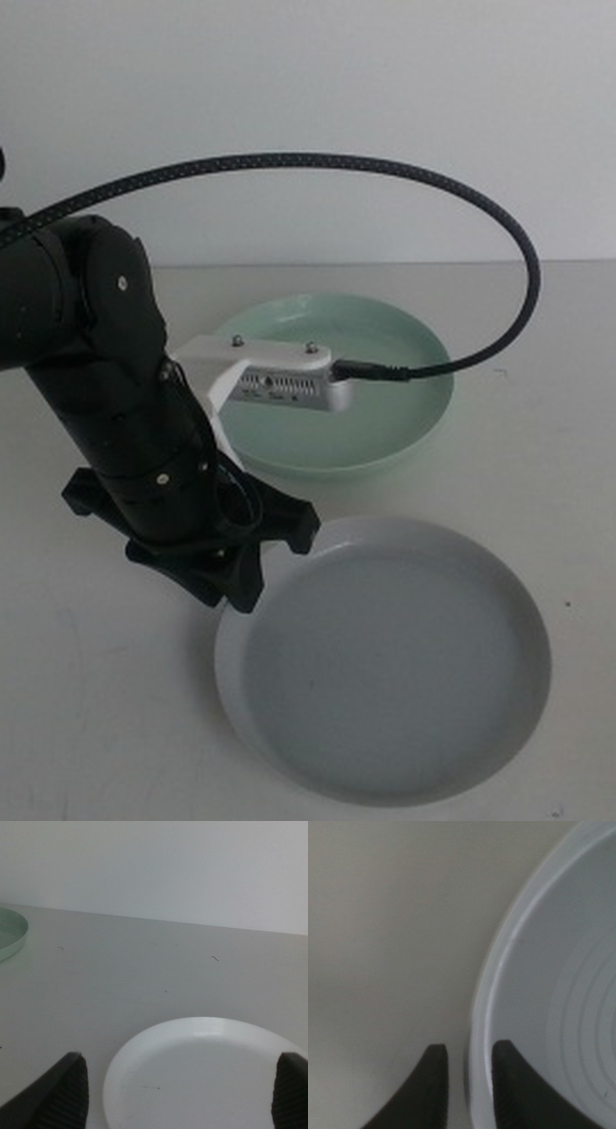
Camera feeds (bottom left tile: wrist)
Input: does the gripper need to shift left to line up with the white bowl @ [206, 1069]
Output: nope
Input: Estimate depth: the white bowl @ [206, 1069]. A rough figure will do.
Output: 35 centimeters
